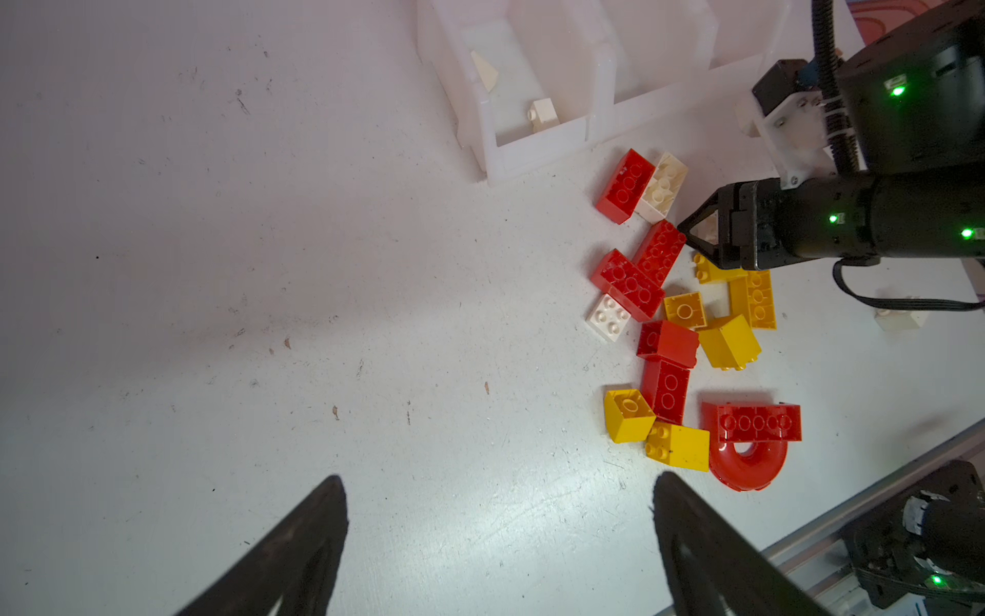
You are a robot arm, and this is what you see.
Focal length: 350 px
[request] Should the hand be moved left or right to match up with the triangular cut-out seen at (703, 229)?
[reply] Right
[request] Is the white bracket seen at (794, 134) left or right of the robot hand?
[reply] Right
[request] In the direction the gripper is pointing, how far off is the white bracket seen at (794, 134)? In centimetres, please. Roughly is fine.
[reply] 24 centimetres
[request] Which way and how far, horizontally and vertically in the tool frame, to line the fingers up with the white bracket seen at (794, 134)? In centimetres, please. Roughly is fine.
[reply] Right: 24 centimetres / up: 8 centimetres
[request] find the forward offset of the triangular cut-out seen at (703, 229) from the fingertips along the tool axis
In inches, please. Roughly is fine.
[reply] 11 inches
